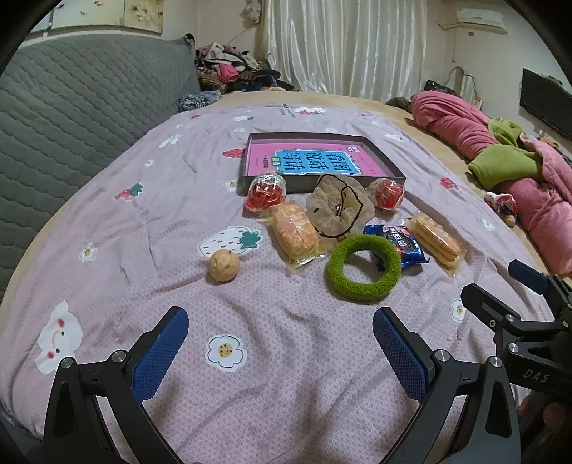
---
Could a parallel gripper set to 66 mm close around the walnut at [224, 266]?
yep
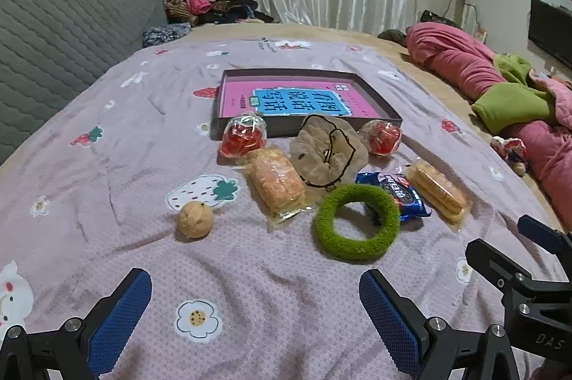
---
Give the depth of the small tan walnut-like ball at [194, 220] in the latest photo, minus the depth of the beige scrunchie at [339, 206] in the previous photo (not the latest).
-61 mm
